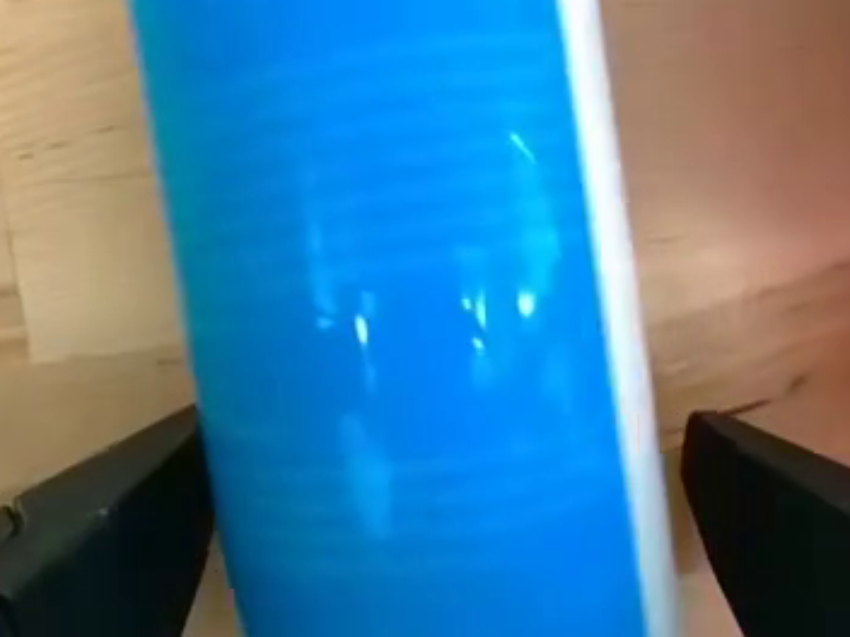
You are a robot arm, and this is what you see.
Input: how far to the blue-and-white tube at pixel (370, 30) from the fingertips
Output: The blue-and-white tube at pixel (370, 30) is 6.1 centimetres away.
